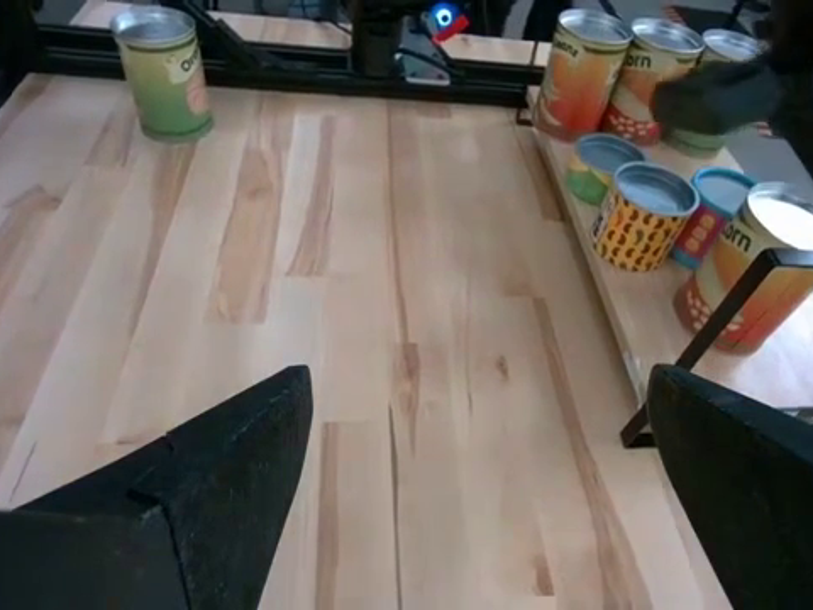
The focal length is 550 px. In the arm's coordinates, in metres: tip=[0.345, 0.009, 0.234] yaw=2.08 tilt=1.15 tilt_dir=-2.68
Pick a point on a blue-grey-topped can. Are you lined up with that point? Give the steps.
Blue-grey-topped can: at (722, 185)
Where the gripper would land if it went straight down: below the picture
Error right in the picture: about 0.222 m
Error up in the picture: about 0.304 m
Picture right, in the arm's axes = (cos(yaw), sin(yaw)) = (cos(2.08), sin(2.08)) = (-0.487, 0.873)
Picture up, in the arm's axes = (-sin(yaw), cos(yaw)) = (-0.873, -0.487)
Move = error right * picture right + error up * picture up = 0.222 * (-0.487, 0.873) + 0.304 * (-0.873, -0.487) = (-0.374, 0.046) m
Goal = tip + move = (0.345, 0.009) + (-0.374, 0.046) = (-0.029, 0.055) m
Distance to move = sqrt((-0.374)^2 + 0.046^2) = 0.377 m
Lined up (within 0.02 m)? 0.377 >= 0.02, so no
